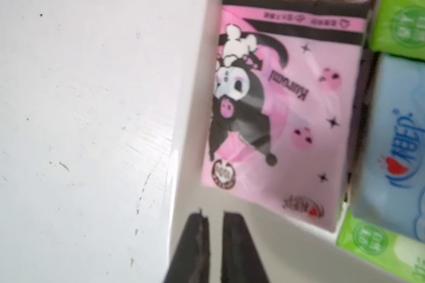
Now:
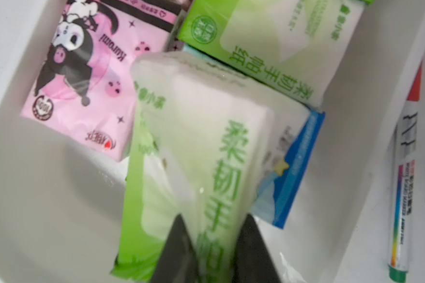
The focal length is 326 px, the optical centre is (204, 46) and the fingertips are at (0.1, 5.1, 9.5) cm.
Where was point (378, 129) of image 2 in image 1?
out of view
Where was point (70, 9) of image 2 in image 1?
[225, 50]
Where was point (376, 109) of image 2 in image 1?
out of view
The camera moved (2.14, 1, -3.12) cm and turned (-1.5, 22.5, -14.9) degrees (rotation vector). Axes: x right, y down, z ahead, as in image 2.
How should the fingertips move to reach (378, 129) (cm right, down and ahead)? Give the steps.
In image 1: out of view, so can't triangulate
Depth ≈ 14.0 cm
Right of the camera ≈ 7.5 cm
Down from the camera ≈ 3.3 cm
Offset = (right, down, depth) - fingertips = (7.5, 3.3, 14.0) - (0.1, 5.1, 9.5) = (7.4, -1.8, 4.5) cm
Would closing now pinch that exact spot? no
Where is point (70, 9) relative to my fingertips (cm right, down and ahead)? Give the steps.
In image 1: (225, 50)
Lens distortion: small
With the camera's turn undone = (225, 50) rotated by (1.5, -22.5, 14.9) degrees = (94, 30)
Disparity in x = 94 - 70 = 24 px
Pixels from centre = 94 - 204 = -110 px
Depth = (focal length · move right - pixels from centre · move ahead) / disparity = (326 · 2.14 - (-110) · (-3.12)) / 24 = (697.64 - 343.2) / 24 = 354.44 / 24 = 14.8 cm
Right of the camera = (x - centre x) · depth / focal length = (70 - 204) · 14.8 / 326 = -6.1 cm
Down from the camera = (y - centre y) · depth / focal length = (9 - 46) · 14.8 / 326 = -1.7 cm
Offset = (right, down, depth) - fingertips = (-6.1, -1.7, 14.8) - (0.1, 5.1, 9.5) = (-6.2, -6.8, 5.3) cm
Would closing now pinch that exact spot? no
